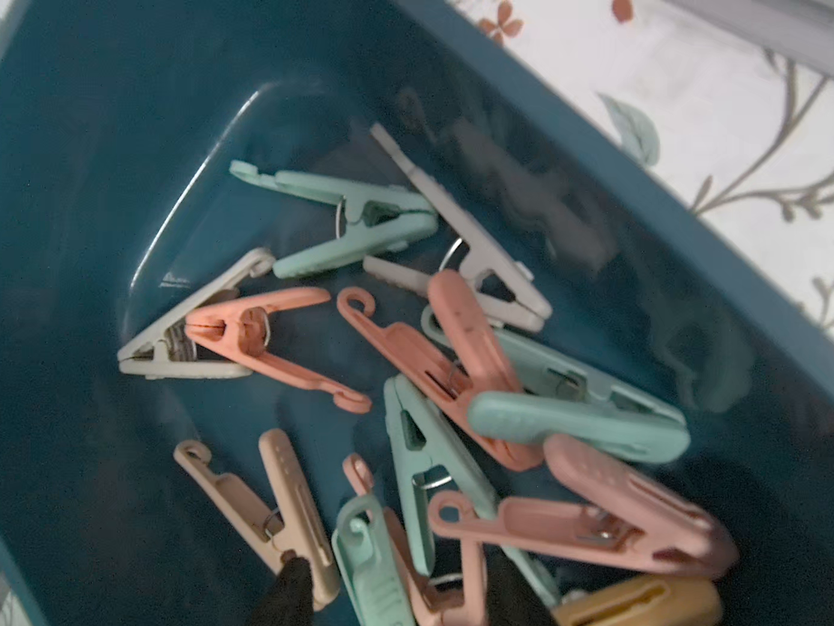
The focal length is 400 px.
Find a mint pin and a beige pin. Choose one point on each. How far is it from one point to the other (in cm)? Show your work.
Mint pin: pixel (377, 605), depth ≈ 12.1 cm
Beige pin: pixel (295, 498), depth ≈ 14.0 cm
Gap in the image plane ≈ 3.8 cm
Depth gap = 14.0 - 12.1 = 1.9 cm
Straight-line distance = √(gap in the image plane² + depth gap²) = √(3.8² + 1.9²) = 4.2 cm
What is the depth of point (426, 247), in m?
0.133
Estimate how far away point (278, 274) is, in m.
0.142
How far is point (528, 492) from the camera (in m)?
0.126
